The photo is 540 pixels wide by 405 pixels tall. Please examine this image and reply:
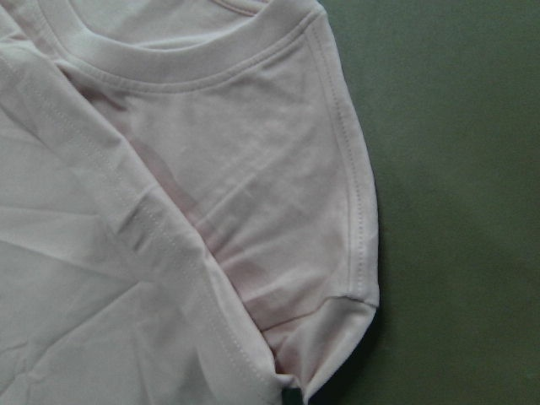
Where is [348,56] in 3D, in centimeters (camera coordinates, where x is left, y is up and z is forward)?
(-3.5, 6.6, 17.7)

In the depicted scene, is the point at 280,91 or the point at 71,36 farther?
the point at 71,36

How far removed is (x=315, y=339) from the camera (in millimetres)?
170

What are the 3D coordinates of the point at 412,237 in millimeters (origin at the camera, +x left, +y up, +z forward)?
(-60, -15, 166)

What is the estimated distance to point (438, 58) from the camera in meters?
0.169

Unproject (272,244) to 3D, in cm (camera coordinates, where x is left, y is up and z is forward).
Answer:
(-0.1, -2.0, 17.7)

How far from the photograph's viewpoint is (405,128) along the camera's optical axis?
0.557 feet

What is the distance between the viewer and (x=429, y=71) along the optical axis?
0.557 ft

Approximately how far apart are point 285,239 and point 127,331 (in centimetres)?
8.8

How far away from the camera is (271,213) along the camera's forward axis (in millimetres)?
179

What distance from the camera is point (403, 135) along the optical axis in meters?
0.170

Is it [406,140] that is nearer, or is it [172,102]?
[406,140]

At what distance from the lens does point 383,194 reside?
0.170m

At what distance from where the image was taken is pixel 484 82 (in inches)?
6.49

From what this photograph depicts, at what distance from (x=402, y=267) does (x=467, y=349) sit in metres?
0.041

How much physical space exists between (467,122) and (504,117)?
14mm

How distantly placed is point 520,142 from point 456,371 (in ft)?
0.321

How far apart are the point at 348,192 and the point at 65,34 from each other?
0.561 feet

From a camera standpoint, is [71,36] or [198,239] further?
[71,36]

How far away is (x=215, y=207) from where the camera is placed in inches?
7.27

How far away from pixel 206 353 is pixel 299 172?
9.1 cm
